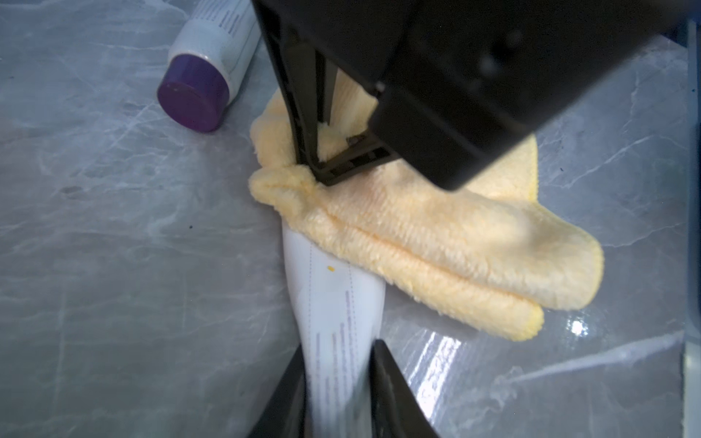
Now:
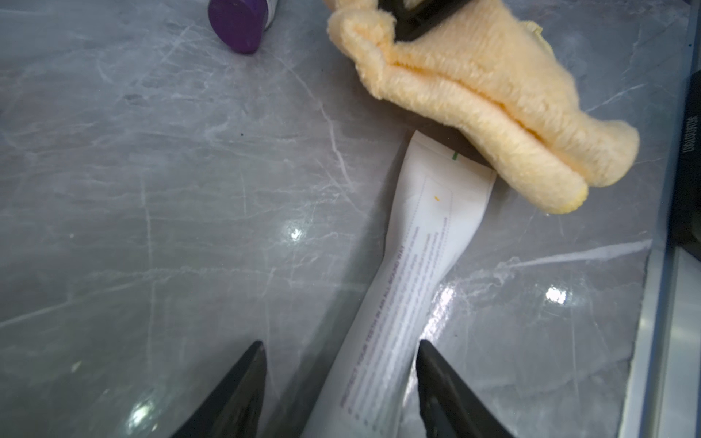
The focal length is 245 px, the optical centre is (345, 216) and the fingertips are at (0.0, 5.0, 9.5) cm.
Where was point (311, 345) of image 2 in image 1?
out of view
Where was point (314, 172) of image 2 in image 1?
[272, 268]
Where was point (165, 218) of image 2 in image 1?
[83, 342]
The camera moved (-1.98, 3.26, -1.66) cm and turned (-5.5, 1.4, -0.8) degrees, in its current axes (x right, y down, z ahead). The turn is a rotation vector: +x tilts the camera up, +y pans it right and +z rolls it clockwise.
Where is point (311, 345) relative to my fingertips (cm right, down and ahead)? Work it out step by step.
Same point in image 1: out of view, so can't triangulate
Estimated depth ≈ 10.2 cm
Right of the camera ≈ -1.4 cm
Down from the camera ≈ 5.1 cm
Offset = (right, down, depth) − fingertips = (-1.4, 5.1, 10.2) − (0.0, 5.0, 9.5) = (-1.4, 0.1, 0.7) cm
Between the fingers? maybe
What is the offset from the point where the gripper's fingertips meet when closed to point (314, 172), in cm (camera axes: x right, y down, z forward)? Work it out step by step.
Same point in image 1: (272, 268)
Lens distortion: small
Without the rotation = (272, 268) rotated by (5.5, -1.4, 0.8) degrees = (266, 243)
Parallax in y = 243 − 172 = 71 px
Pixels from centre = 243 − 216 = 27 px
Depth = (focal length × move down − pixels from centre × move ahead) ÷ parallax = (245 × 3.26 − 27 × (-1.66)) ÷ 71 = (798.7 − (-44.82)) ÷ 71 = 843.52 ÷ 71 = 11.9 cm
Right of the camera = (x − centre x) × depth ÷ focal length = (314 − 345) × 11.9 ÷ 245 = -1.5 cm
Down from the camera = (y − centre y) × depth ÷ focal length = (172 − 216) × 11.9 ÷ 245 = -2.1 cm
Offset = (right, down, depth) − fingertips = (-1.5, -2.1, 11.9) − (0.0, 5.0, 9.5) = (-1.5, -7.1, 2.4) cm
Between the fingers? no
